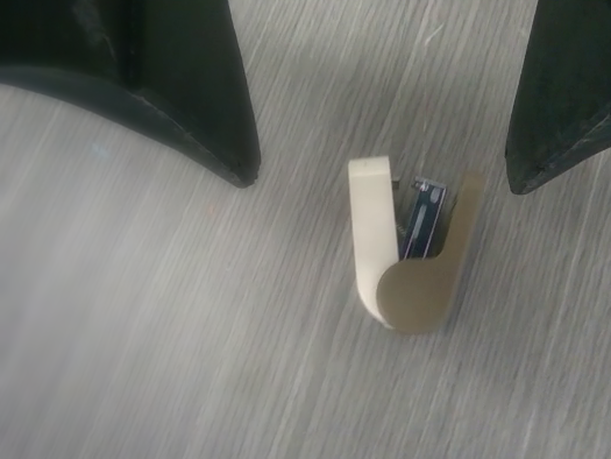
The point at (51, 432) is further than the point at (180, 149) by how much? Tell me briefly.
by 3.4 inches

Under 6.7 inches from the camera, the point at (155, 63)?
Yep.

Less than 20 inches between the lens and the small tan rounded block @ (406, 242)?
Yep.

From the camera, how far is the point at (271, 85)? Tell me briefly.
About 8.6 inches from the camera.

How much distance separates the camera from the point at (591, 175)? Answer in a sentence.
I'd say 7.7 inches.

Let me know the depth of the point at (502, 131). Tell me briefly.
Looks like 8.0 inches.

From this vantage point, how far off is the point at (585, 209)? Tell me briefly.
Close to 7.6 inches.

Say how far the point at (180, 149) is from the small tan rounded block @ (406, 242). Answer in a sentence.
I get 3.7 inches.

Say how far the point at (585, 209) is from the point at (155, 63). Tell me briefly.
About 6.9 inches.

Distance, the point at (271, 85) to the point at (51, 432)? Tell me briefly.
6.3 inches

